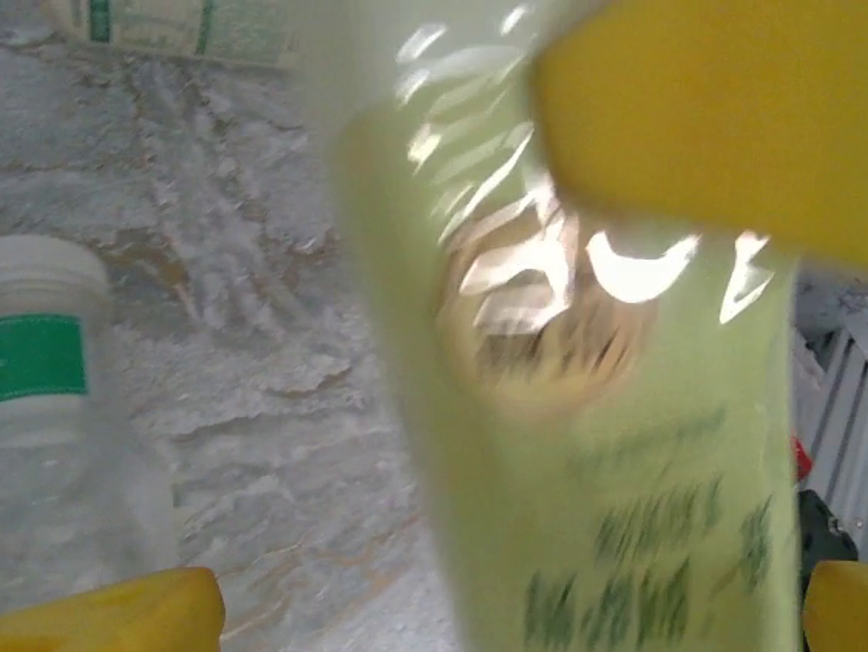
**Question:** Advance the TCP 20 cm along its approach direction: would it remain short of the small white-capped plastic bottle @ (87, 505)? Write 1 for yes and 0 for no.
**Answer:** 0

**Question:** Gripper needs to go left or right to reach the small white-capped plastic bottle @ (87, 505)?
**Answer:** Left, I think.

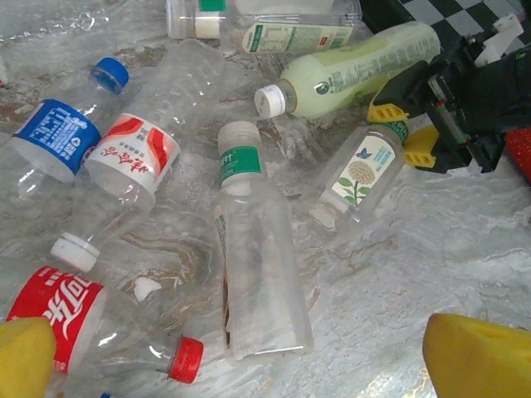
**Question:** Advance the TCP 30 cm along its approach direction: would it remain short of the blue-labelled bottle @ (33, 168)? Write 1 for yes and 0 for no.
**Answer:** 0

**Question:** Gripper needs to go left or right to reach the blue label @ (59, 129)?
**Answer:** Left, I think.

